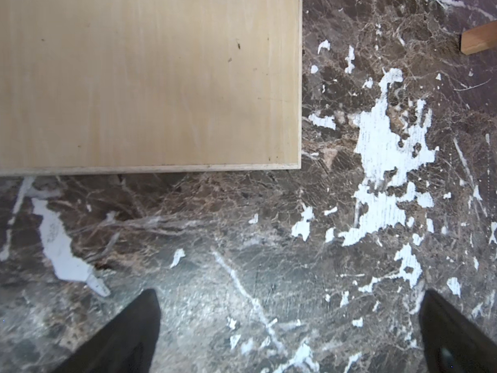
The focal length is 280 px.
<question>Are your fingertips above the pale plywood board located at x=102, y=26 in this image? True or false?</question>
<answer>false</answer>
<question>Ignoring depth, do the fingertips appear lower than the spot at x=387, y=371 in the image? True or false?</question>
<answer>false</answer>
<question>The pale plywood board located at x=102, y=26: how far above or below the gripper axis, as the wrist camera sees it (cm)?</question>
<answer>up 7.7 centimetres</answer>
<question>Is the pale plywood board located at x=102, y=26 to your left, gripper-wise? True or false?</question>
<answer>true</answer>
